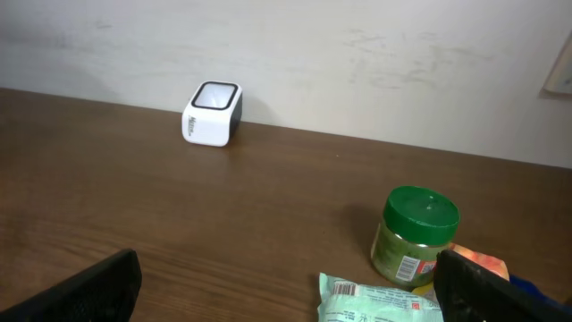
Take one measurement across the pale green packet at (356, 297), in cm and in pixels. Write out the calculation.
Actual size ≈ 8.5 cm
Opposite edges: (320, 297), (424, 297)
Apparent size = 424 - 320 = 104 px
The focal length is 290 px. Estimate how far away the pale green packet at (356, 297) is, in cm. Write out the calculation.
Depth = focal length × actual size / apparent size = 290 × 8.5 / 104 = 23.7 cm
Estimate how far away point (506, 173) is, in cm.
52.7
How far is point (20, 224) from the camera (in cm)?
33.5
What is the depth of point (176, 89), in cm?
65.6
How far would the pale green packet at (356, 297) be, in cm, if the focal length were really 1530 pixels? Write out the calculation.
Depth = focal length × actual size / apparent size = 1530 × 8.5 / 104 = 125.0 cm
